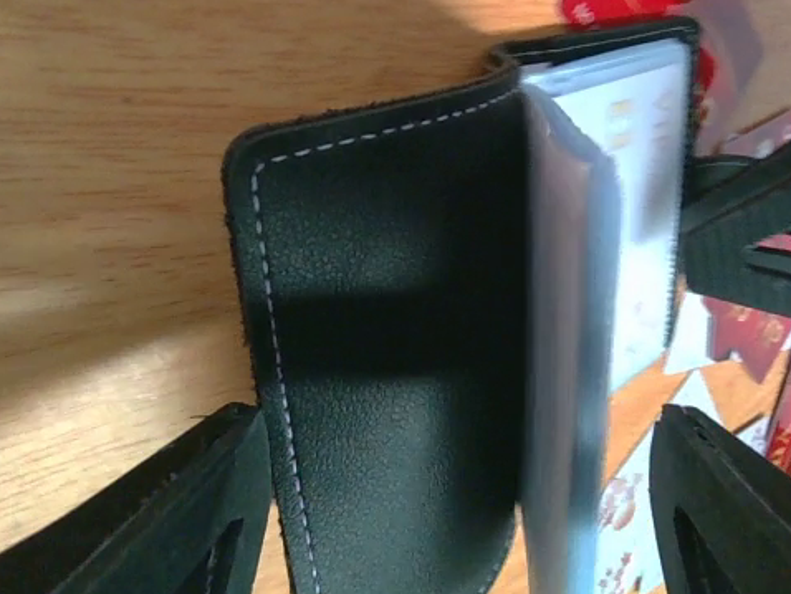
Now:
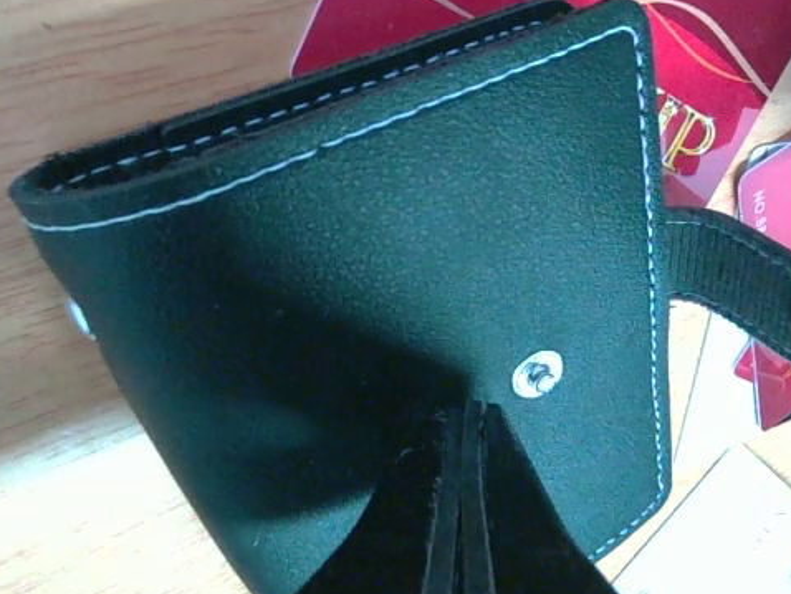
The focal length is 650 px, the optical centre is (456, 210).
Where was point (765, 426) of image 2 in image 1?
[712, 358]
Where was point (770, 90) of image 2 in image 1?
[739, 97]
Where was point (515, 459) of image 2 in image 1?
on the gripper
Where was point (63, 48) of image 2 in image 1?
out of view
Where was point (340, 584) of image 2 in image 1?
on the gripper
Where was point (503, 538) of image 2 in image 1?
on the gripper
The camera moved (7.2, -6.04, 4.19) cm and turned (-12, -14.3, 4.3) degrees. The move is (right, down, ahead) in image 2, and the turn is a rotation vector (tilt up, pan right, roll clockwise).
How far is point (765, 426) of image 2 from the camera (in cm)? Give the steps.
Same point in image 1: (712, 358)
Lens distortion: small
Corrected for the turn = (712, 358) rotated by (12, 14.3, -4.3) degrees = (922, 202)
Parallax in y = 202 - 426 = -224 px
Pixels from centre = 202 - 210 = -8 px
Depth = (focal length * move down - pixels from centre * move ahead) / parallax = (650 * (-6.04) - (-8) * 4.19) / (-224) = (-3926 - (-33.52)) / (-224) = -3892.48 / (-224) = 17.4 cm
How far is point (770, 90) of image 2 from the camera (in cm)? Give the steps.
Same point in image 1: (739, 97)
Lens distortion: small
Corrected for the turn = (739, 97) rotated by (12, 14.3, -4.3) degrees = (974, -118)
Parallax in y = -118 - 90 = -208 px
Pixels from centre = -118 - 210 = -328 px
Depth = (focal length * move down - pixels from centre * move ahead) / parallax = (650 * (-6.04) - (-328) * 4.19) / (-208) = (-3926 - (-1374.32)) / (-208) = -2551.68 / (-208) = 12.3 cm
